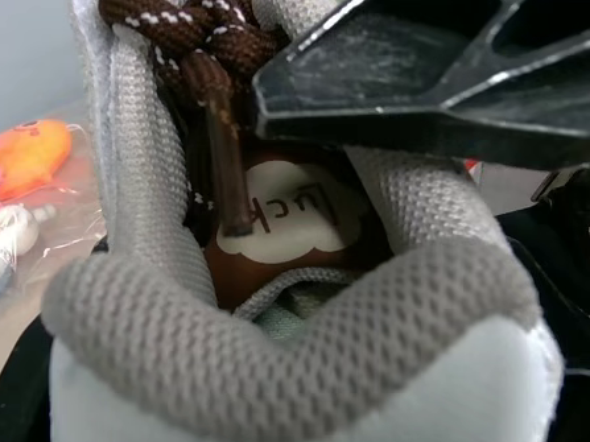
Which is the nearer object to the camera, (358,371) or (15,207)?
(358,371)

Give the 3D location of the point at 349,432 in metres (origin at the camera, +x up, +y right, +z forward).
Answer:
(-0.021, 0.005, 0.054)

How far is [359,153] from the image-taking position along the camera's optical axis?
68 millimetres

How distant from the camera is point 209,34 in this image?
73 millimetres

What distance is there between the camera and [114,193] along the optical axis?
0.070 meters

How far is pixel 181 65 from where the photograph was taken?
7.1 cm

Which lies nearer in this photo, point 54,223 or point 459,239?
point 459,239

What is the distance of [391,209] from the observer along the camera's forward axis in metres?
0.065

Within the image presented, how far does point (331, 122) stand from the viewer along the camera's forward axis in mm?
61

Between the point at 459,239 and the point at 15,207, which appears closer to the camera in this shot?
the point at 459,239

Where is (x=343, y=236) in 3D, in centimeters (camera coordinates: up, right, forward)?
(-0.2, 0.7, 7.9)

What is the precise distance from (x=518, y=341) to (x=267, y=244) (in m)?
0.037

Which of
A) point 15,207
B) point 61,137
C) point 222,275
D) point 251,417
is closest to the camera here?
point 251,417

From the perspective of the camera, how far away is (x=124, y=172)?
0.069m

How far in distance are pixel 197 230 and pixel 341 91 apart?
0.100 feet

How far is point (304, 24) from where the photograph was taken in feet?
0.236

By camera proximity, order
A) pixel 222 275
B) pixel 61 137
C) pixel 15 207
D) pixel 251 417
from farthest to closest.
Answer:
pixel 61 137 > pixel 15 207 > pixel 222 275 > pixel 251 417

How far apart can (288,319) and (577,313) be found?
0.039m

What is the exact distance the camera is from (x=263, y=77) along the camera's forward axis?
0.065 metres

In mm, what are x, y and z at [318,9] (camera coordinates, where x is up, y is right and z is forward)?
(29, 3, 72)

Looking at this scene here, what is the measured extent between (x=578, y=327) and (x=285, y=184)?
4.4 centimetres

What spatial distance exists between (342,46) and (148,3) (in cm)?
2.8
